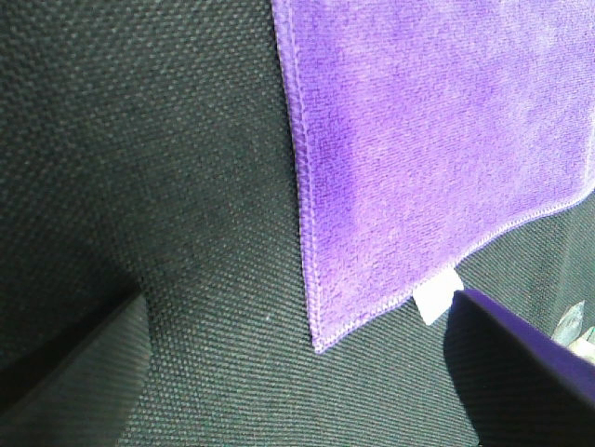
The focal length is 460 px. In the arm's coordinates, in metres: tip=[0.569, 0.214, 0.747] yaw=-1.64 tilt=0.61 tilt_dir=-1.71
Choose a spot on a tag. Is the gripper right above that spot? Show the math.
Tag: at (432, 297)
Spot straight below the gripper: (244, 277)
Error right in the image ~ 0.098 m
Error up in the image ~ -0.044 m
Image right, in the arm's axes = (cos(yaw), sin(yaw)) = (cos(-1.64), sin(-1.64)) = (-0.069, -0.998)
Image up, in the arm's axes = (-sin(yaw), cos(yaw)) = (0.998, -0.069)
Move = error right * image right + error up * image up = 0.098 * (-0.069, -0.998) + (-0.044) * (0.998, -0.069) = (-0.051, -0.095) m
Goal = tip + move = (0.569, 0.214) + (-0.051, -0.095) = (0.518, 0.119) m
Distance to move = sqrt((-0.051)**2 + (-0.095)**2) = 0.108 m
Lined up (within 0.02 m)? 0.108 >= 0.02, so no
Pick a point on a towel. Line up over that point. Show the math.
Towel: at (441, 114)
Spot straight below the gripper: (244, 277)
Error right in the image ~ 0.088 m
Error up in the image ~ 0.040 m
Image right, in the arm's axes = (cos(yaw), sin(yaw)) = (cos(-1.64), sin(-1.64)) = (-0.069, -0.998)
Image up, in the arm's axes = (-sin(yaw), cos(yaw)) = (0.998, -0.069)
Move = error right * image right + error up * image up = 0.088 * (-0.069, -0.998) + 0.040 * (0.998, -0.069) = (0.034, -0.091) m
Goal = tip + move = (0.569, 0.214) + (0.034, -0.091) = (0.603, 0.123) m
Distance to move = sqrt(0.034**2 + (-0.091)**2) = 0.097 m
Already lined up (within 0.02 m)? 0.097 >= 0.02, so no
